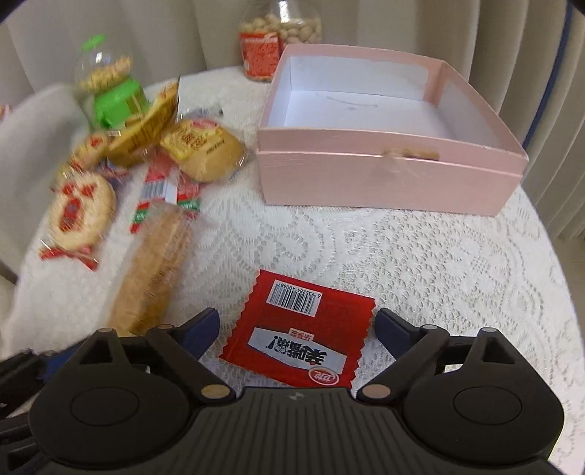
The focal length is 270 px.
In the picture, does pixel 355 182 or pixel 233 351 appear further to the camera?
pixel 355 182

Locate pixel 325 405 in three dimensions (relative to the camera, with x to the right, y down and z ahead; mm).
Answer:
(7, 36, 52)

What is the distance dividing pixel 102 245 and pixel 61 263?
0.188ft

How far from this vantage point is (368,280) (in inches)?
6.61

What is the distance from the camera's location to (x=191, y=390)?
0.06 metres

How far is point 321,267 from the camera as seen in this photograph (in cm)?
17.4

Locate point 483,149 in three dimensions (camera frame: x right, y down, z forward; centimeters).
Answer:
(12.3, -6.2, 13.8)

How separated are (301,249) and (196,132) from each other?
137mm

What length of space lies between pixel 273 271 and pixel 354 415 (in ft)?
0.43

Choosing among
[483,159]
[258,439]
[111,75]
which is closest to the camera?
[258,439]

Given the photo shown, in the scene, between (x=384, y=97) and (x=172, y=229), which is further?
(x=384, y=97)

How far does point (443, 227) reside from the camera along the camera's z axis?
185 mm

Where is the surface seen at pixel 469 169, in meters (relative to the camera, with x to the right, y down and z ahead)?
(0.118, -0.050, 0.151)

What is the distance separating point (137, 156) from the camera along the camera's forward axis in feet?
0.72

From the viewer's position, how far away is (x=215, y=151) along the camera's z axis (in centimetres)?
20.6

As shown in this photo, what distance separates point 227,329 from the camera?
0.16 metres

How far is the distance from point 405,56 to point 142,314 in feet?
1.21

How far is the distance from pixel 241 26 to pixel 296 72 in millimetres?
130

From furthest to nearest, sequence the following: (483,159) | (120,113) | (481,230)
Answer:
1. (120,113)
2. (481,230)
3. (483,159)

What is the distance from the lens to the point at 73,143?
273 mm

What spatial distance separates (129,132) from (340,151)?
192 millimetres

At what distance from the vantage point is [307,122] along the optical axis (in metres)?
0.27

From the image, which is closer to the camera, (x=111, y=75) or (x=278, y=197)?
(x=278, y=197)
